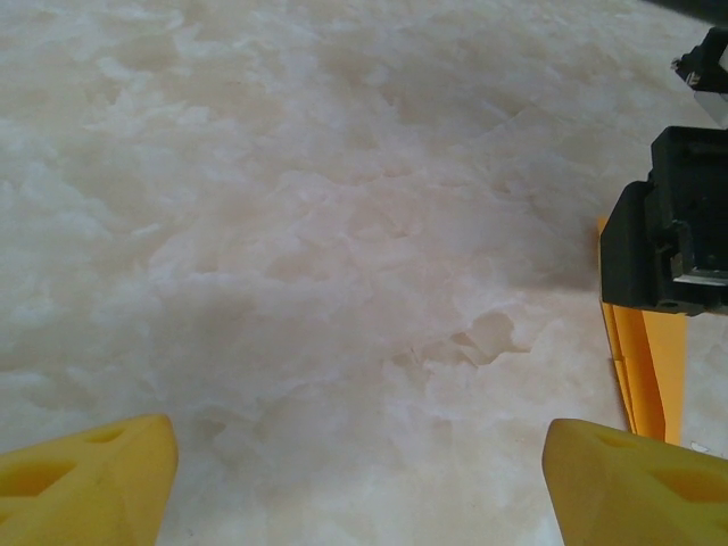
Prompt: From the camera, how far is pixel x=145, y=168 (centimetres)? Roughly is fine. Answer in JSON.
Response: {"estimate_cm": 25}

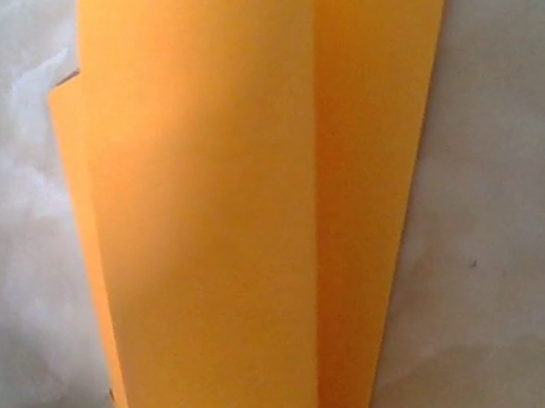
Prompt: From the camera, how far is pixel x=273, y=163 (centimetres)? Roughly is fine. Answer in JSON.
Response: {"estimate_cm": 7}

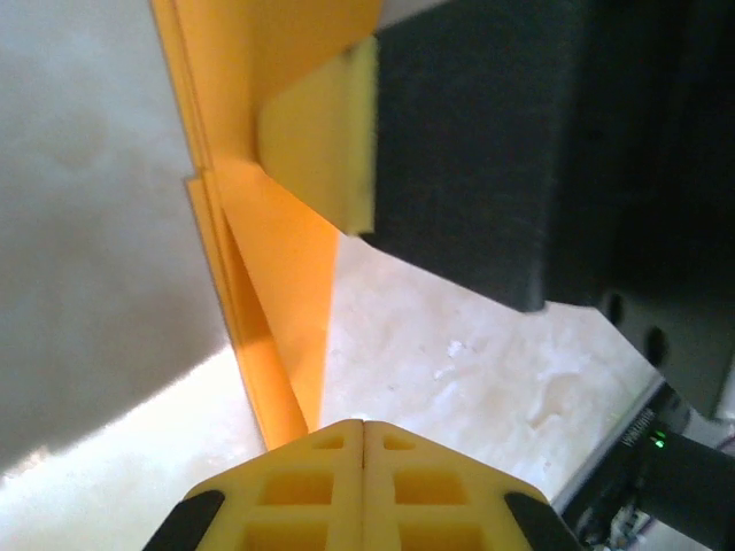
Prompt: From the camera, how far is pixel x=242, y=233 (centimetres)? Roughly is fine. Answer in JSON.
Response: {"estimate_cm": 11}

